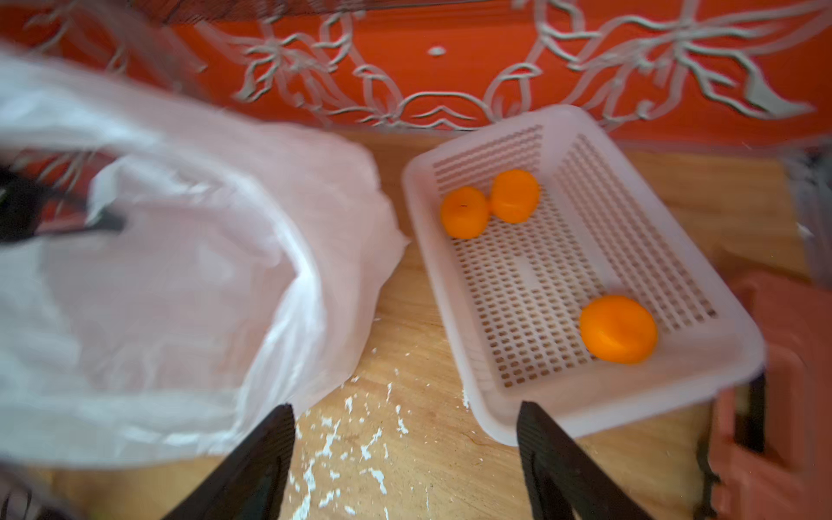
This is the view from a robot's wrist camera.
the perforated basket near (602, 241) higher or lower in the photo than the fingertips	Higher.
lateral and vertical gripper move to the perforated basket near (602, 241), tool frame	Right by 10.4 inches; down by 3.0 inches.
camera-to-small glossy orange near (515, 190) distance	16.4 inches.
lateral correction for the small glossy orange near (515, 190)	Right.
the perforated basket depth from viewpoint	15.7 inches.
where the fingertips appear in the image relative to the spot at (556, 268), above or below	Below.
